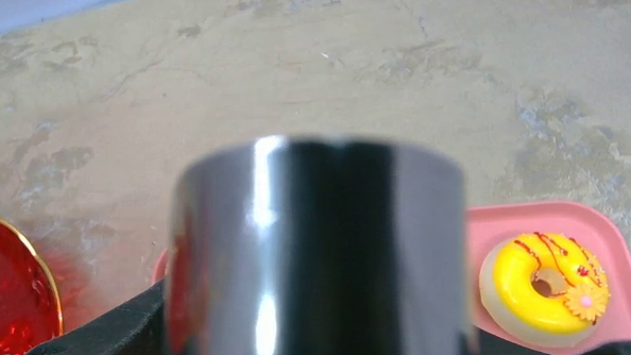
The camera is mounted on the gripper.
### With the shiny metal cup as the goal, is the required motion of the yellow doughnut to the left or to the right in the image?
Left.

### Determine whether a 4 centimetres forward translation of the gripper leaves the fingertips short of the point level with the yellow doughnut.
Yes.

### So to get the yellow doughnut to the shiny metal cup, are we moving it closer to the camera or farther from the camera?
Closer.

